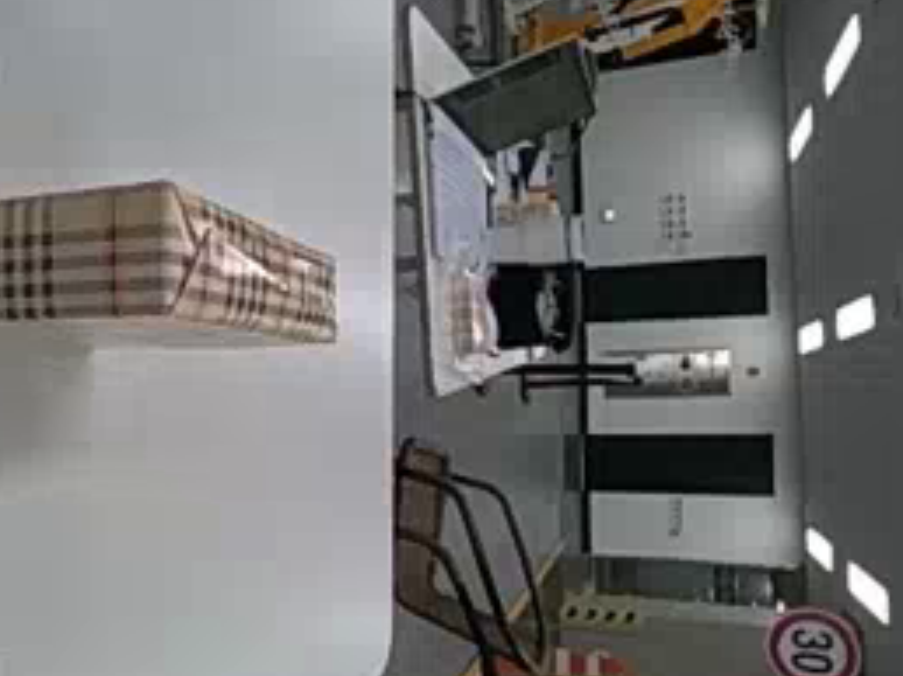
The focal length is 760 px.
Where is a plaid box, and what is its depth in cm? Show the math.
Pixel: (26, 260)
Endpoints: (88, 319), (93, 189)
Apparent span = √((93 − 88)² + (319 − 189)²) = 130 px
True span ≈ 3.0 cm
Depth = focal length × true span ÷ apparent span = 760 × 3.0 ÷ 130 = 17.5 cm
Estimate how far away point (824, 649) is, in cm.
412.4
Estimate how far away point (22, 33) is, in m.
0.265
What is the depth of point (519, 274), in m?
1.553
